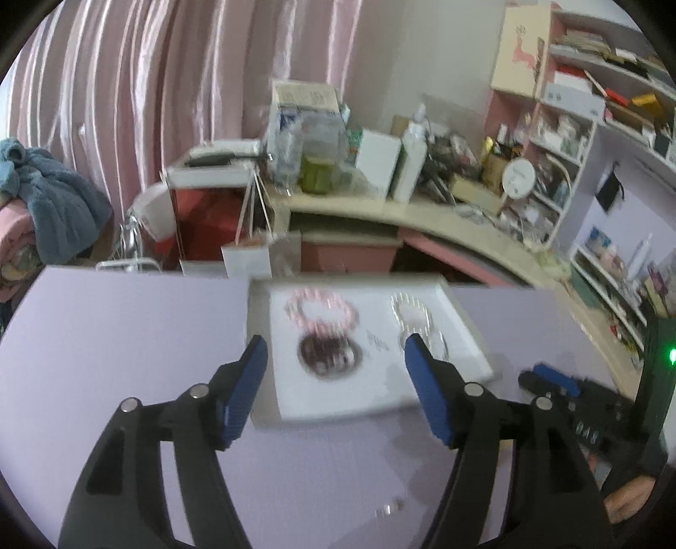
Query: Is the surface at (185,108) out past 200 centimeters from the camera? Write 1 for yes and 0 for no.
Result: 0
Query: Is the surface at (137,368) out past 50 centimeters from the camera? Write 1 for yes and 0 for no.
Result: 0
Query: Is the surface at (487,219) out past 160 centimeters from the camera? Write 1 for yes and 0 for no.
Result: 0
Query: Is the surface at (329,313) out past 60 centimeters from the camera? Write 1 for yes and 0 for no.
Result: 0
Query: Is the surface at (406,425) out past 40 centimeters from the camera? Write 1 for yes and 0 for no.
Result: 0
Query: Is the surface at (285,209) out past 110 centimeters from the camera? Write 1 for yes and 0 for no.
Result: 0
